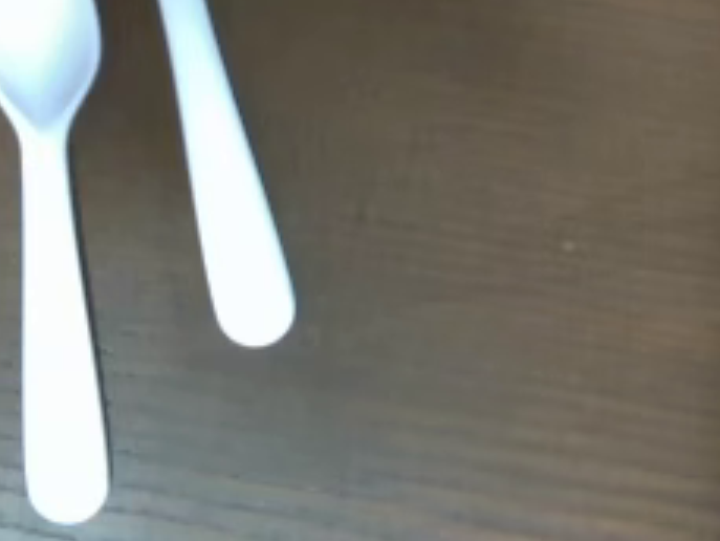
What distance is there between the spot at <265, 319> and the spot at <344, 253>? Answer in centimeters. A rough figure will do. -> 3
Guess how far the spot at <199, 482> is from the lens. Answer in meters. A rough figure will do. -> 0.28
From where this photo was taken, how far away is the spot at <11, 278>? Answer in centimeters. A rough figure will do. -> 27
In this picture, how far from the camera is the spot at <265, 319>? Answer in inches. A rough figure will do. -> 11
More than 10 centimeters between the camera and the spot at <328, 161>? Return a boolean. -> true
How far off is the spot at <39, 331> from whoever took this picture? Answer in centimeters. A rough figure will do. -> 27
